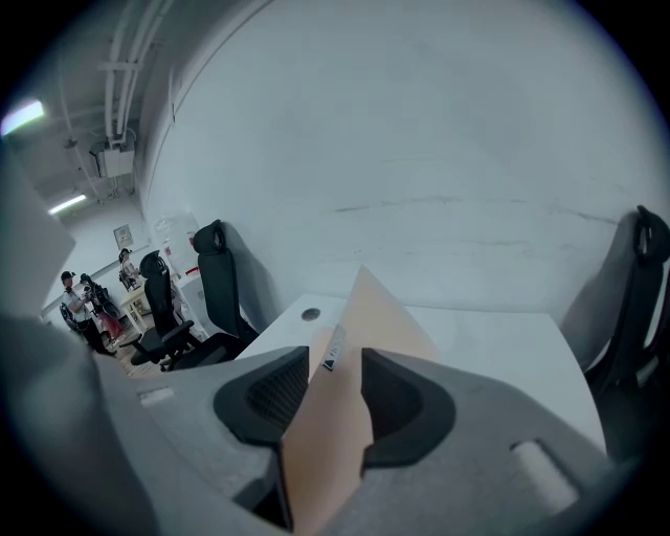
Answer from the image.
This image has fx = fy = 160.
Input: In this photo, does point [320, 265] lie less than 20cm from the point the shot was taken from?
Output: Nope
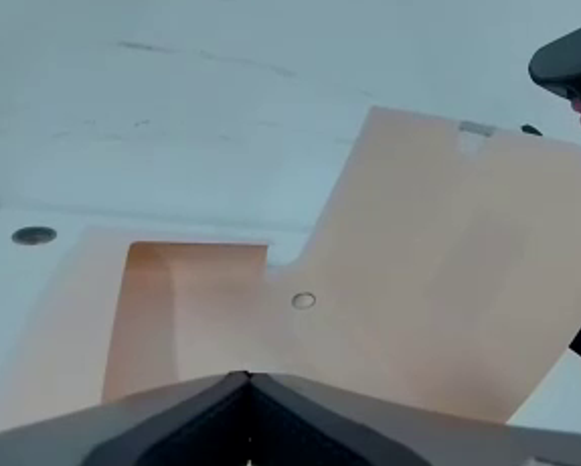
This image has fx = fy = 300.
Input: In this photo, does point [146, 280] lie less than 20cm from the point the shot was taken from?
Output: Nope
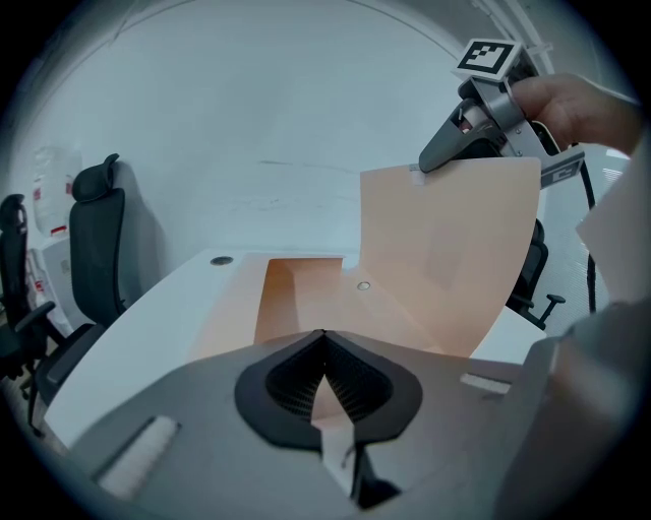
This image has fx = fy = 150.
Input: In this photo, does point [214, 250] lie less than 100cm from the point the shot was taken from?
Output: Yep
